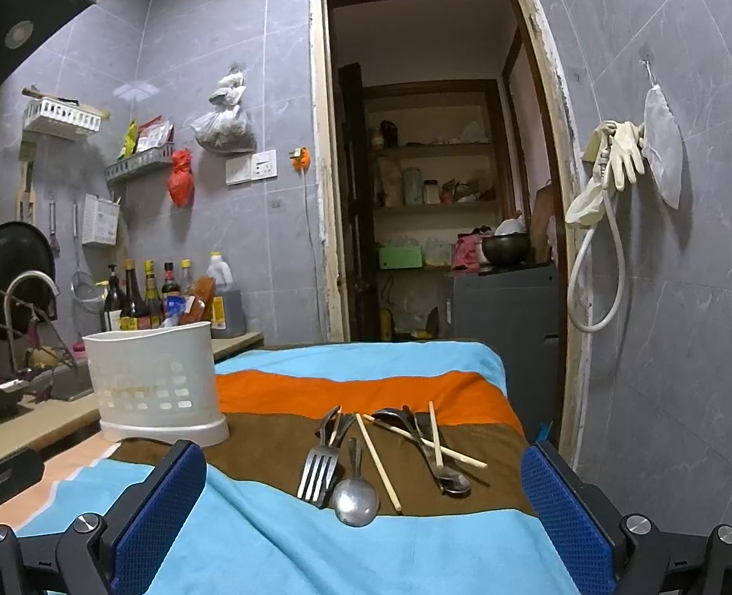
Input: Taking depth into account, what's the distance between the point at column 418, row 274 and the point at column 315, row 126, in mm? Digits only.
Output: 1357
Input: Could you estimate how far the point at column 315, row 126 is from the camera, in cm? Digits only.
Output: 103.9
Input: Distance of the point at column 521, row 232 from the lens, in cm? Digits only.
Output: 146.4
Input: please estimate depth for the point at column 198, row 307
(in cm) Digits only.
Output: 99.6
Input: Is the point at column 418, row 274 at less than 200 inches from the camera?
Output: Yes
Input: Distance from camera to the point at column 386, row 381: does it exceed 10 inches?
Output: Yes
